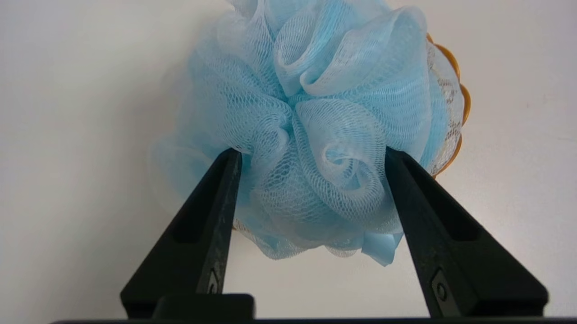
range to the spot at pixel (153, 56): 258 mm.
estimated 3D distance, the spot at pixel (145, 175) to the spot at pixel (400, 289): 234 mm.
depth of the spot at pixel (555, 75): 220 mm.
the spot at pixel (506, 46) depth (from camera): 224 mm.
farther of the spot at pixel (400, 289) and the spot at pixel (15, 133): The spot at pixel (15, 133).
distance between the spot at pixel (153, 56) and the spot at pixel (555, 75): 328 mm.
